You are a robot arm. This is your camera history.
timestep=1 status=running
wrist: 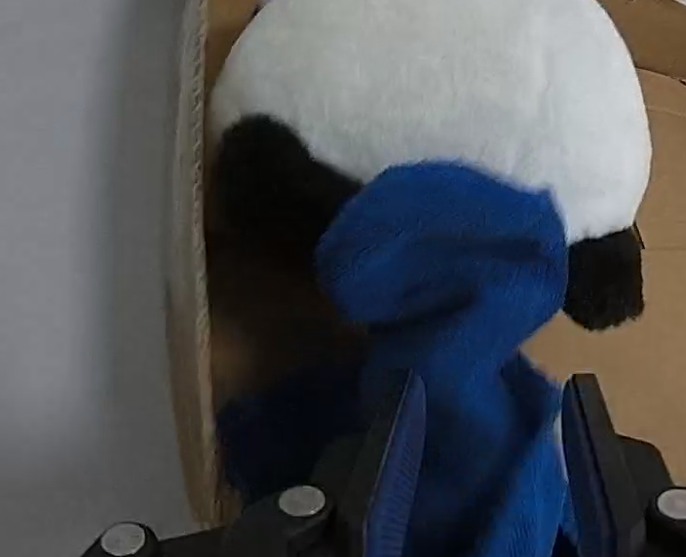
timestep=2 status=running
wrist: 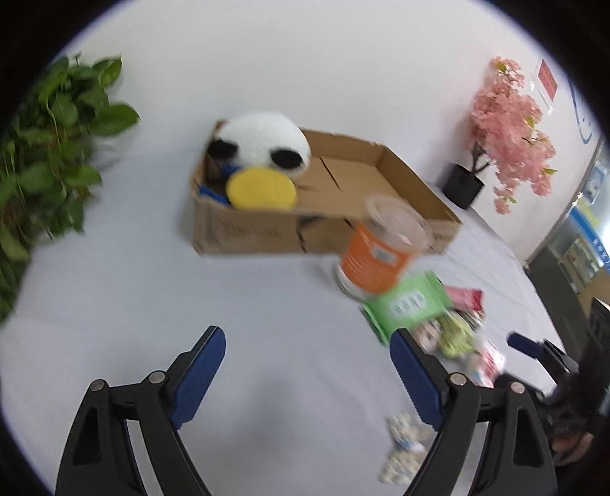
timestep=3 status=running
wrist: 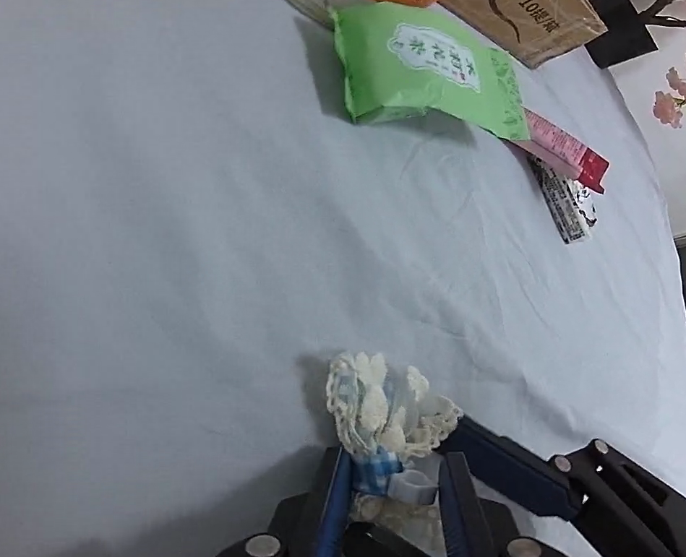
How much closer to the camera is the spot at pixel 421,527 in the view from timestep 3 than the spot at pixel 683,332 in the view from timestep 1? 0.188 meters.
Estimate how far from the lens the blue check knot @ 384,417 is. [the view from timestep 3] 0.121 meters.
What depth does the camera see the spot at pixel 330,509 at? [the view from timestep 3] 0.087 meters.
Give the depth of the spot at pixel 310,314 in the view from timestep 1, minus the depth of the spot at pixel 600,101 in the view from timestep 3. -0.236 meters.
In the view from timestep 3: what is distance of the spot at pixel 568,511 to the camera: 0.118 meters.
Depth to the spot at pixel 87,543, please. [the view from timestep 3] 0.074 meters.
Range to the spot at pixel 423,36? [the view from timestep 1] 0.147 meters.
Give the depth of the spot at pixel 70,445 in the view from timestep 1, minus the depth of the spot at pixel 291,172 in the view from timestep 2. -0.159 meters.
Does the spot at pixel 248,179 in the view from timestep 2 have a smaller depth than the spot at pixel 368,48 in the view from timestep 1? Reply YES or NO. NO.
